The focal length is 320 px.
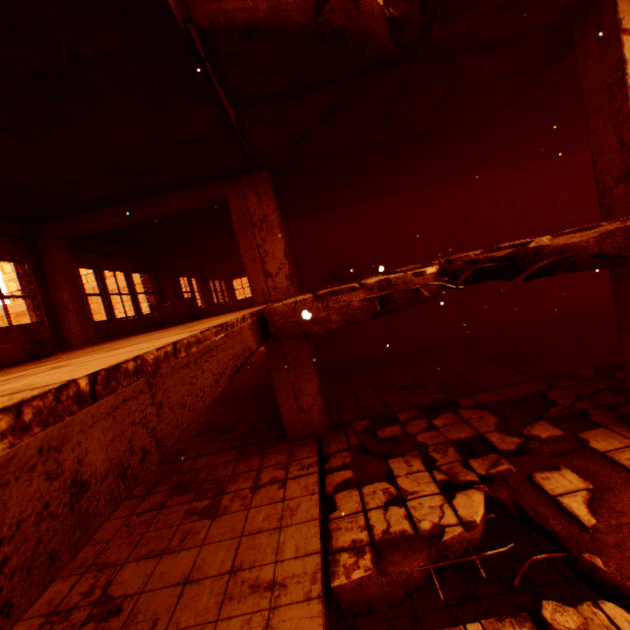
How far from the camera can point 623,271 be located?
4293 millimetres

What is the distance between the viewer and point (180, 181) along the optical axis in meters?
6.04

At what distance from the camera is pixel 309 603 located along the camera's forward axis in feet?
10.5

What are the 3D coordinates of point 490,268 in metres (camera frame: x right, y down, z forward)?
(1.92, -0.51, 3.45)

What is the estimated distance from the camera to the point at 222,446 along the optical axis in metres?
7.34

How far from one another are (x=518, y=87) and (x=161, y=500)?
967 cm

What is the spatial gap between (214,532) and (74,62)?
228 inches

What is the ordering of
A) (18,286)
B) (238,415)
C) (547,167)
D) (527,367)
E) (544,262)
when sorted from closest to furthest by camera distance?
(544,262), (527,367), (238,415), (547,167), (18,286)

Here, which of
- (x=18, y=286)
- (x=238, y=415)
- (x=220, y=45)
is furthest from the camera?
(x=18, y=286)

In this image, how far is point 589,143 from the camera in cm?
436

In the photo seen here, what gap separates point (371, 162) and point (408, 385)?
568 centimetres

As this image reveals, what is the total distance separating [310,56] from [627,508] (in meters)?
6.24

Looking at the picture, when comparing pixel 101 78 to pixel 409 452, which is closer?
pixel 101 78

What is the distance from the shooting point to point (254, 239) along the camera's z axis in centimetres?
656

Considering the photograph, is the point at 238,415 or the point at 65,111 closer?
the point at 65,111

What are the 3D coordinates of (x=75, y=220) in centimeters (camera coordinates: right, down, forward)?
(-494, -194, 649)

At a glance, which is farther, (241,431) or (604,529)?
(241,431)

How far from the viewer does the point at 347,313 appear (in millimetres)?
3260

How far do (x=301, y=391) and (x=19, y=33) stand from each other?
6.19 meters

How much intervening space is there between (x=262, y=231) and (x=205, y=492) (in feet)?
16.6

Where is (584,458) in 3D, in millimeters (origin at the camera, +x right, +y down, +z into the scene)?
(3789, 2016, 4434)

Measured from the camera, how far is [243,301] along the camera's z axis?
21625mm

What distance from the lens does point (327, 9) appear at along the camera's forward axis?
316cm
